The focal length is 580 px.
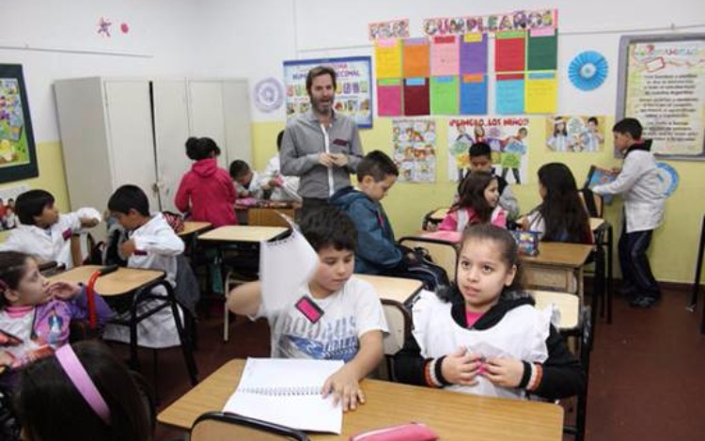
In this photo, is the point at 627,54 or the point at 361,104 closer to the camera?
the point at 627,54

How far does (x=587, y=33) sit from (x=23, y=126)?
4179mm

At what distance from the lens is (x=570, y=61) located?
14.9ft

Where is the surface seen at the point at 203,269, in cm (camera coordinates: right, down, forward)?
(-126, 41, 493)

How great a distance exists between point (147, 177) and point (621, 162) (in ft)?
12.2

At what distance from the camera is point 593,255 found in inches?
145

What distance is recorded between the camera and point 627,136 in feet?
13.9

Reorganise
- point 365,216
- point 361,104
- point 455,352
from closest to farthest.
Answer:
point 455,352 < point 365,216 < point 361,104

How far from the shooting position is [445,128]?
16.5 ft

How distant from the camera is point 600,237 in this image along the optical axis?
386 cm

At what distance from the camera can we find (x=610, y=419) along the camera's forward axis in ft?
9.12

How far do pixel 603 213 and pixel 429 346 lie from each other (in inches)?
136

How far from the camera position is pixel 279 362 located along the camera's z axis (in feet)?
5.60

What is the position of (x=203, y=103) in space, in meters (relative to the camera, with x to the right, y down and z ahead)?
(-1.32, -1.03, 5.16)

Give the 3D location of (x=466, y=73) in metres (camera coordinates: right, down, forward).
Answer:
(0.95, -1.22, 4.84)

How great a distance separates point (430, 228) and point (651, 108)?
6.31 feet

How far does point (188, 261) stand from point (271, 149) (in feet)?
7.71

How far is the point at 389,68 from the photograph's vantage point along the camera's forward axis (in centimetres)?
510

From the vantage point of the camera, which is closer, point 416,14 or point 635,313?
point 635,313

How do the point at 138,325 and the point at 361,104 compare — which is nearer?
the point at 138,325

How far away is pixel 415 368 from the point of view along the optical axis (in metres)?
1.65

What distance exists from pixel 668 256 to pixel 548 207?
1762 millimetres

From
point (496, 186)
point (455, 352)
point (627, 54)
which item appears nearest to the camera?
point (455, 352)
